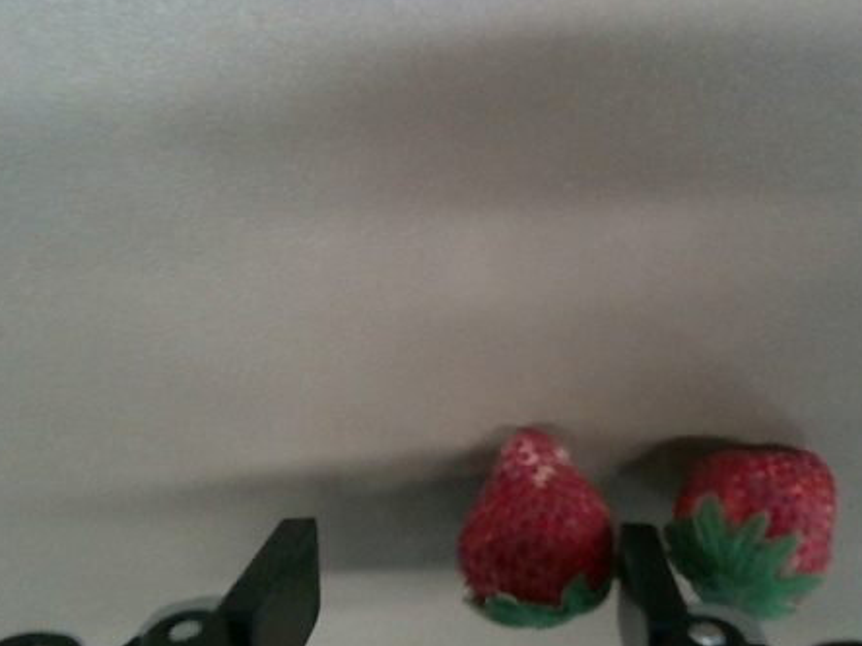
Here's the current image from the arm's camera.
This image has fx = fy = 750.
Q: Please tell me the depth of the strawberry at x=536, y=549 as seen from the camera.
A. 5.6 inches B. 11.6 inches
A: A.
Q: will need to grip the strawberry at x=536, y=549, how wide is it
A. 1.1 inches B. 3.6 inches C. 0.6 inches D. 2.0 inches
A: A.
